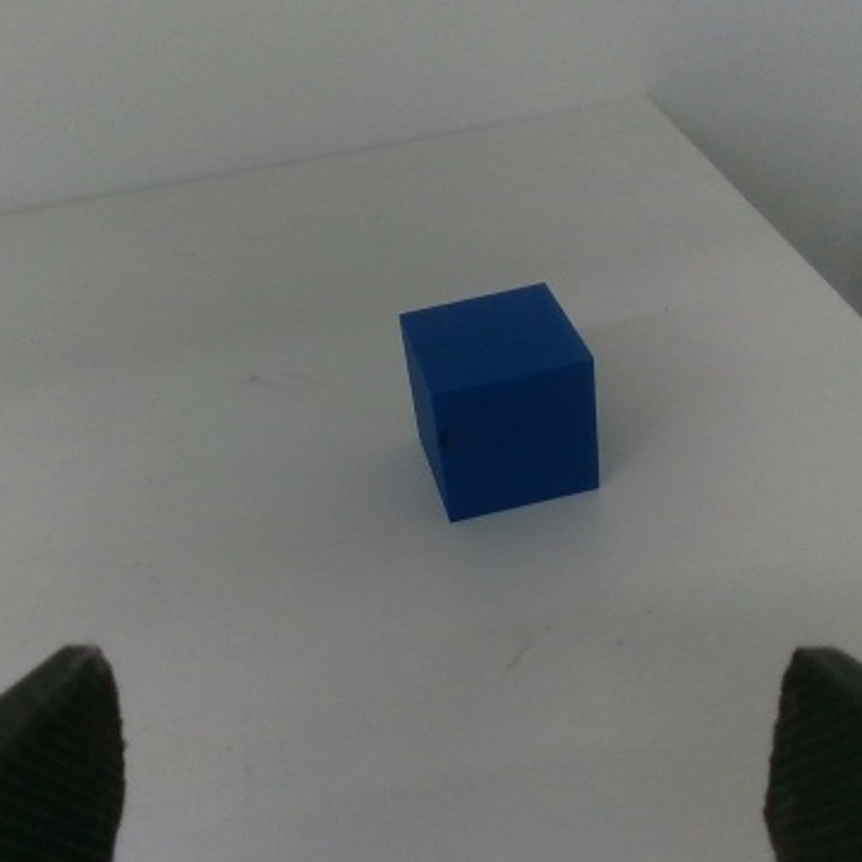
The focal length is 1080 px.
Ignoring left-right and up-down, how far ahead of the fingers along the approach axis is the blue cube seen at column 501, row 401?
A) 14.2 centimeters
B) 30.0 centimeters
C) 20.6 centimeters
C)
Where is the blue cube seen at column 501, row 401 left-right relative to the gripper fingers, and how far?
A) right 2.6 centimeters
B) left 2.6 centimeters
A)
